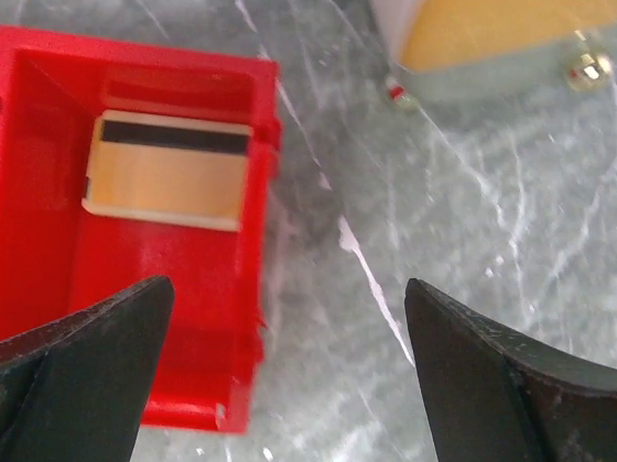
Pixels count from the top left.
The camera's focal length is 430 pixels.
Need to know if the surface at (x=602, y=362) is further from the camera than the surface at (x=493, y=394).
Yes

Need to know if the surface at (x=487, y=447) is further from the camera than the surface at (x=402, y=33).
No

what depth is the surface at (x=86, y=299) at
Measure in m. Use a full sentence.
The camera's distance to the surface at (x=86, y=299) comes out to 0.247 meters.

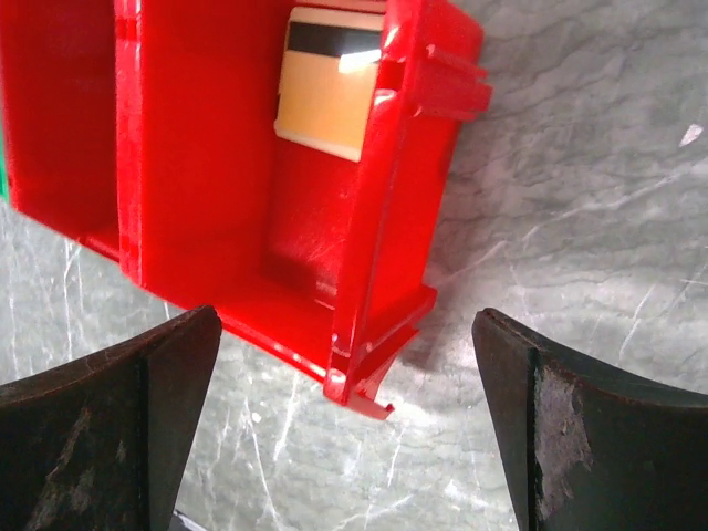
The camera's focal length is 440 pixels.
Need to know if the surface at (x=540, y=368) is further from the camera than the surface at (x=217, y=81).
No

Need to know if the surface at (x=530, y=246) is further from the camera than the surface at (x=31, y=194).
No

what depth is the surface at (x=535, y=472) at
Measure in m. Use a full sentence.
The camera's distance to the surface at (x=535, y=472) comes out to 0.098 meters.

